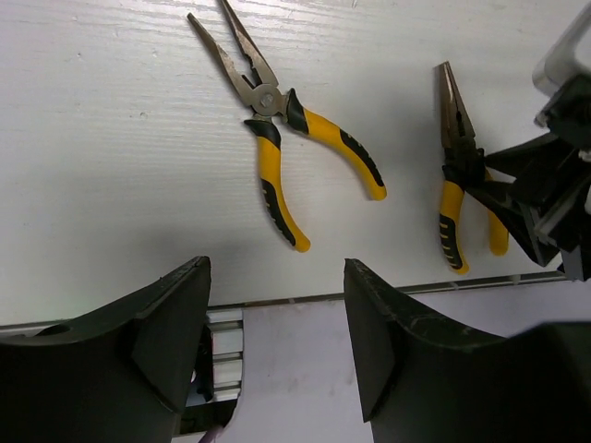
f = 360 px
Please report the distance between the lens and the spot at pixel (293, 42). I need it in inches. 8.5 in
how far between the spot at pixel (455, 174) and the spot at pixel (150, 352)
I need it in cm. 24.5 cm
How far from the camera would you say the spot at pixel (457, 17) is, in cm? 23.4 cm
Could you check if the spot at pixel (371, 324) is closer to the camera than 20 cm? yes
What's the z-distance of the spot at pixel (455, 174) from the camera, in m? 0.264 m
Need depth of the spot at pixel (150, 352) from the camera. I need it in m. 0.088 m
